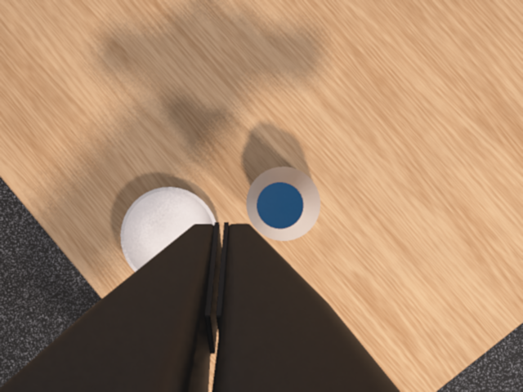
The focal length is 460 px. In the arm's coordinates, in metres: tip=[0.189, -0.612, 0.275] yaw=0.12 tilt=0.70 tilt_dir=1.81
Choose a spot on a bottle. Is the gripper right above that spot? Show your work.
Bottle: pixel (283, 203)
Going straight down, the gripper lands at: (275, 209)
Gap right in the image ≈ 0.004 m
Gap up in the image ≈ 0.003 m
Image right, in the arm's axes = (cos(yaw), sin(yaw)) = (cos(0.12), sin(0.12)) = (0.993, 0.120)
Image up, in the arm's axes = (-sin(yaw), cos(yaw)) = (-0.120, 0.993)
Move = gap right · image right + gap up · image up = 0.004 · (0.993, 0.120) + 0.003 · (-0.120, 0.993) = (0.004, 0.003) m
Target = tip + move = (0.189, -0.612) + (0.004, 0.003) = (0.193, -0.609) m
Length of the move = √(0.004² + 0.003²) = 0.005 m
Lined up (within 0.02 m)? 0.005 < 0.02, so yes
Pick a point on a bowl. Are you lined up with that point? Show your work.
Bowl: pixel (159, 222)
Going straight down, the gripper lands at: (275, 209)
Gap right in the image ≈ -0.115 m
Gap up in the image ≈ -0.016 m
Image right, in the arm's axes = (cos(yaw), sin(yaw)) = (cos(0.12), sin(0.12)) = (0.993, 0.120)
Image up, in the arm's axes = (-sin(yaw), cos(yaw)) = (-0.120, 0.993)
Move = gap right · image right + gap up · image up = -0.115 · (0.993, 0.120) + (-0.016) · (-0.120, 0.993) = (-0.112, -0.030) m
Target = tip + move = (0.189, -0.612) + (-0.112, -0.030) = (0.077, -0.642) m
Length of the move = √((-0.112)² + (-0.030)²) = 0.116 m
Lined up (within 0.02 m)? 0.116 ≥ 0.02, so no
